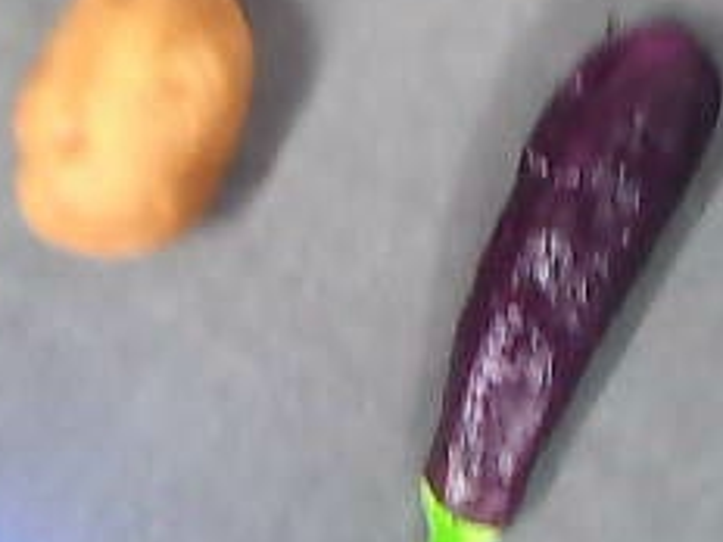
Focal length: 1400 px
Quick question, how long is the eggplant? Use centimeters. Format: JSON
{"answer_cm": 14.4}
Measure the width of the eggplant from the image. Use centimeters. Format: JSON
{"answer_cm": 4.0}
